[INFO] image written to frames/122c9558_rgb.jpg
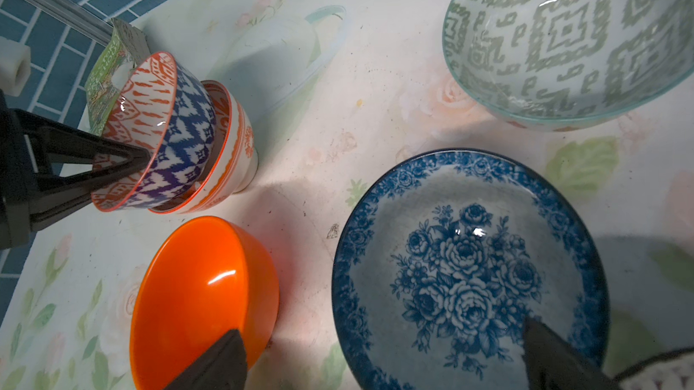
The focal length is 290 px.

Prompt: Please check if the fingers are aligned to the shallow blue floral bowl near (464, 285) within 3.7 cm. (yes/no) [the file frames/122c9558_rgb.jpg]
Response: no

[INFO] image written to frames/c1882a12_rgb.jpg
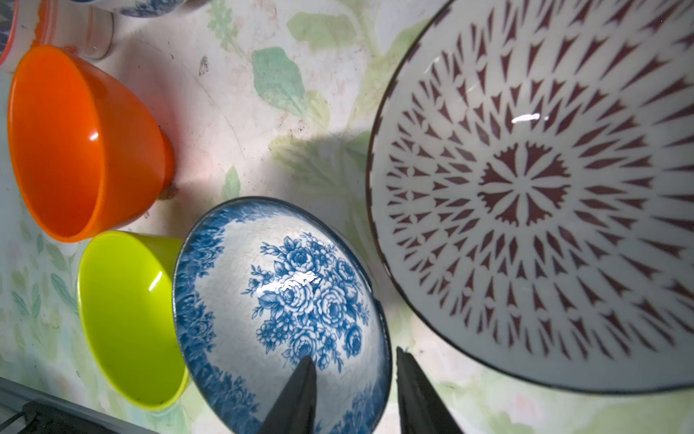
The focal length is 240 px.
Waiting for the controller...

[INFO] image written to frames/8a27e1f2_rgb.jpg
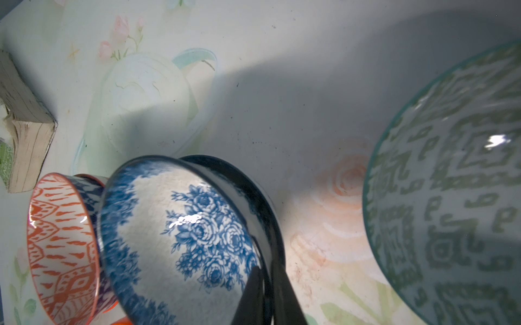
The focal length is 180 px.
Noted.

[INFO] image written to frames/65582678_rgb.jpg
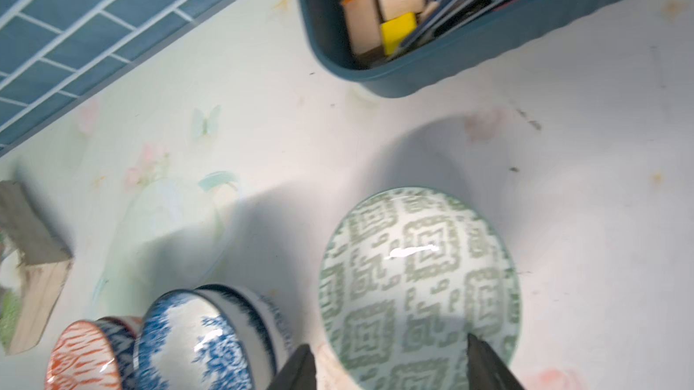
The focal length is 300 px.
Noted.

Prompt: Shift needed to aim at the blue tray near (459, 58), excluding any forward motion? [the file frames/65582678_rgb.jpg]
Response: 5.1 cm to the right and 6.9 cm up

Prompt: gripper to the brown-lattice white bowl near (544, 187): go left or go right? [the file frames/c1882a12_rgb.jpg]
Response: right

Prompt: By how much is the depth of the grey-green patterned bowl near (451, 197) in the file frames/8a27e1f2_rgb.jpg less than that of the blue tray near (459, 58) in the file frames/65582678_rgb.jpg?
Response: 9.4 cm

